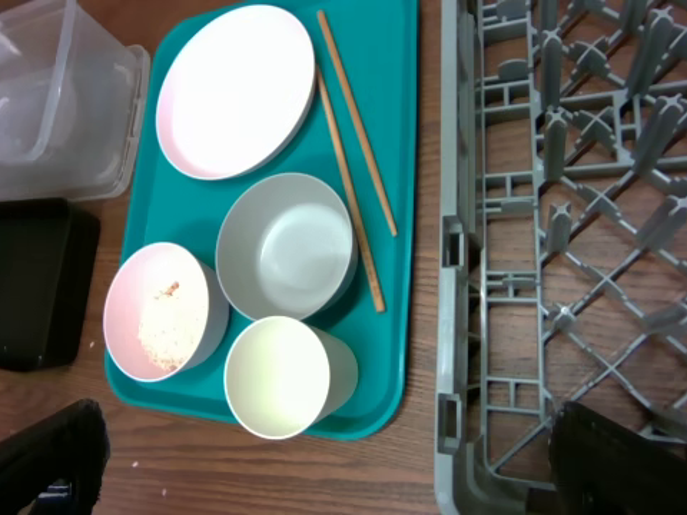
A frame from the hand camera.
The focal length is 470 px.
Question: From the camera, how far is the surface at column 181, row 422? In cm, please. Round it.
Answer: 42cm

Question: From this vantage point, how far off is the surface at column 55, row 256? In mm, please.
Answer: 534mm

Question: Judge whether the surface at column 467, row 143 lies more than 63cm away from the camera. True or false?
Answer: false

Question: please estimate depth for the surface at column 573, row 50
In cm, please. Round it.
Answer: 33cm

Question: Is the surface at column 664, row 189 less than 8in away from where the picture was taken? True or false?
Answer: false

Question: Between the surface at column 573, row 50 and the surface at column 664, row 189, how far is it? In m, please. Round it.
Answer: 0.12m

